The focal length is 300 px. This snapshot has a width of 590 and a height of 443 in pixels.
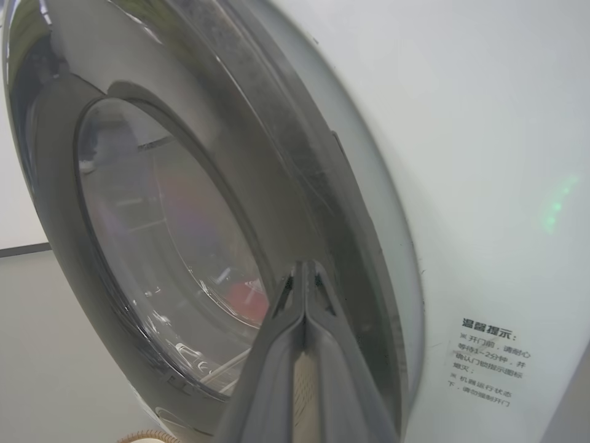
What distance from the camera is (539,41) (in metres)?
0.071

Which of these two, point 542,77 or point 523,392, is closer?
point 542,77

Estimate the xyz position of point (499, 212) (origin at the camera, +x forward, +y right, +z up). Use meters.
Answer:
(0.090, 0.063, 0.003)

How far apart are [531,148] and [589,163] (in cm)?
1.4

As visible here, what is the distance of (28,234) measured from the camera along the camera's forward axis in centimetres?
129.4

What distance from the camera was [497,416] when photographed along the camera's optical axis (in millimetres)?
114

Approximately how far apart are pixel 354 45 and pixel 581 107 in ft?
0.212

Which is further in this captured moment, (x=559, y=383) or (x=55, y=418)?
(x=55, y=418)

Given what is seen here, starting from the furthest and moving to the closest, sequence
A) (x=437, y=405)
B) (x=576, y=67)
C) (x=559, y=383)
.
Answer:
(x=437, y=405) > (x=559, y=383) > (x=576, y=67)

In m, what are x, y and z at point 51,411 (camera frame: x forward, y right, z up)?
(0.616, -0.530, -0.413)

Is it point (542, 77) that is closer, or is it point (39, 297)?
point (542, 77)

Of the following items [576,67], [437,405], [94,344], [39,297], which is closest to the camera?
[576,67]

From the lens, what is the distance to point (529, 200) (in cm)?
8.5

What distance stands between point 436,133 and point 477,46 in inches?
0.98

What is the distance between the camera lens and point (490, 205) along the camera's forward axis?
0.091 metres

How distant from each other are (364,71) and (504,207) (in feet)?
0.200

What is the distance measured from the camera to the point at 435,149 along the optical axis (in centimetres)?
9.3

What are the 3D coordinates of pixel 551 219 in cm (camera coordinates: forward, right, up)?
(8.3, 7.4, 0.1)

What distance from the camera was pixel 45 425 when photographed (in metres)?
0.585

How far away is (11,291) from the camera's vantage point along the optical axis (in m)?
1.060

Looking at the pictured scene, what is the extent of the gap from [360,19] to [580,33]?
5.7 cm

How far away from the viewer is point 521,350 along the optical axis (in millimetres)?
101
